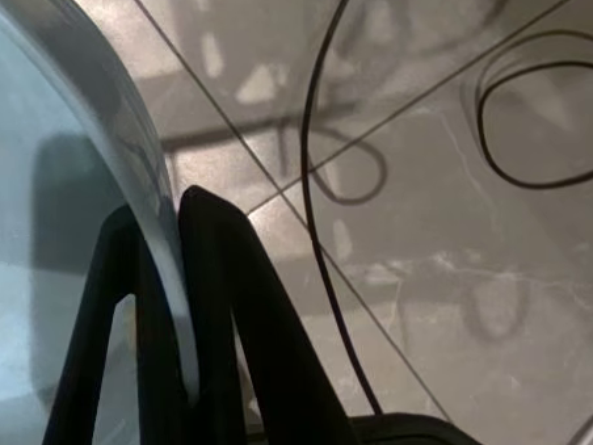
Depth comparison of pixel (490, 343) and pixel (282, 80): the farther is pixel (490, 343).
Pixel (234, 106) appears at a camera distance of 734 millimeters.
Pixel (488, 28) sits 742 millimeters from the camera.
The depth of pixel (491, 85) is 760 millimeters.
Relative to the camera, pixel (341, 299) sits at a depth of 815 millimeters.
In camera coordinates, pixel (356, 317) has a depth of 824 millimeters.
